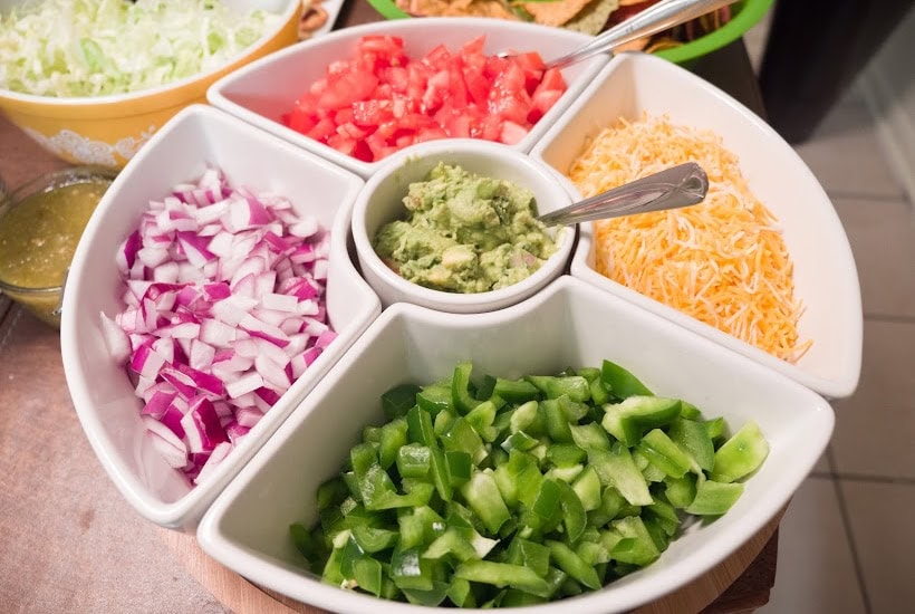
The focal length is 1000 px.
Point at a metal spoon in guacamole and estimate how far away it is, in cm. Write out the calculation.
Pixel: (637, 195)
Edges: (537, 218), (706, 178)
Span in pixels = sqrt((706 - 537)^2 + (218 - 178)^2) = 174 px
Real span: about 7.7 cm
Depth = focal length * real span / span in pixels = 1000 * 7.7 / 174 = 44.3 cm
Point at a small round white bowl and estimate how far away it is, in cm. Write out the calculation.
Pixel: (473, 161)
Edges: (353, 230), (571, 201)
Span in pixels = sqrt((571 - 353)^2 + (230 - 201)^2) = 220 px
Real span: about 10.6 cm
Depth = focal length * real span / span in pixels = 1000 * 10.6 / 220 = 48.2 cm
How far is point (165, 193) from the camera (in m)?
0.510
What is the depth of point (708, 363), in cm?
42.9
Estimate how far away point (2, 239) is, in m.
0.529
